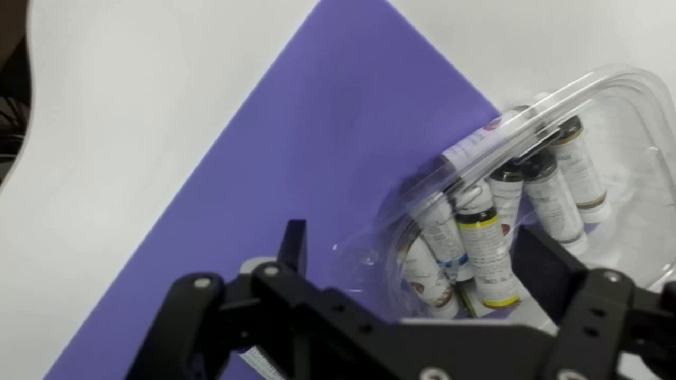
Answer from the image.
Query: Looking at this picture, how long is the yellow-banded vial at [477, 218]? Reply in plain English.
Result: About 7.7 centimeters.
Query: Let's figure out how wide the yellow-banded vial at [477, 218] is. Reply in plain English.
Result: I'd put it at 2.3 centimeters.
Query: Camera distance of the yellow-banded vial at [477, 218]? Reply in plain English.
Result: Maybe 23.2 centimeters.
